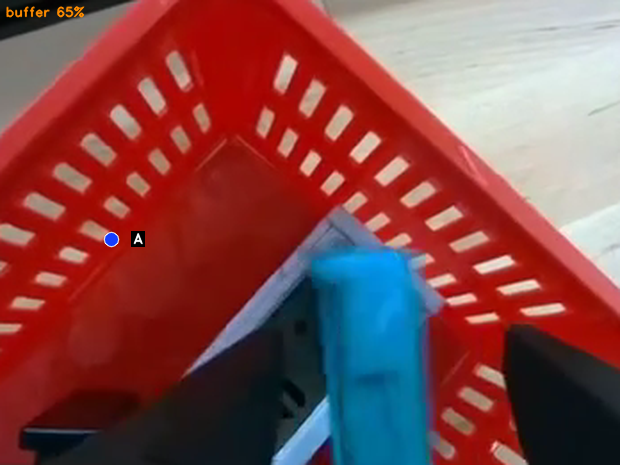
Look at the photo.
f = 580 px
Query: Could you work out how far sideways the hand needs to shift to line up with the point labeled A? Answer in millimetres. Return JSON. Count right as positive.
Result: {"right_mm": -65}
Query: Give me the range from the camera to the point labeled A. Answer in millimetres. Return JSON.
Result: {"estimate_mm": 134}
